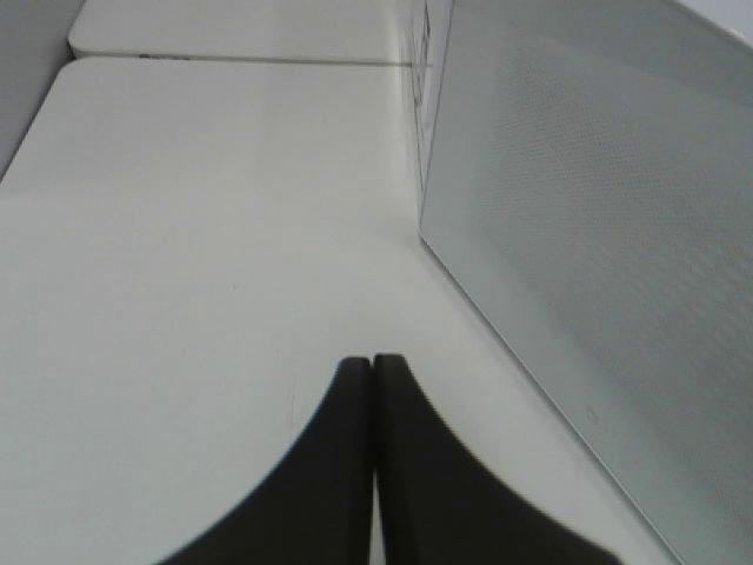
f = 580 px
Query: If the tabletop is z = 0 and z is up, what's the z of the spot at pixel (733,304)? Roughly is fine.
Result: 17 cm
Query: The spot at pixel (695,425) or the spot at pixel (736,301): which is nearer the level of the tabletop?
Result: the spot at pixel (695,425)
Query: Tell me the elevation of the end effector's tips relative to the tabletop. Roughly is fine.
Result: 24 cm
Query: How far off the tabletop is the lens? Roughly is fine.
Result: 36 cm
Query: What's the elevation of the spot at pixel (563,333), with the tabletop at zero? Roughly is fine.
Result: 7 cm
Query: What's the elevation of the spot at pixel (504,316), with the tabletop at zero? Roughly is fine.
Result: 3 cm
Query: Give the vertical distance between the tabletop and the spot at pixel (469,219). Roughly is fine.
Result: 8 cm
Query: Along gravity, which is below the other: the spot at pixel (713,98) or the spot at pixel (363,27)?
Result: the spot at pixel (363,27)
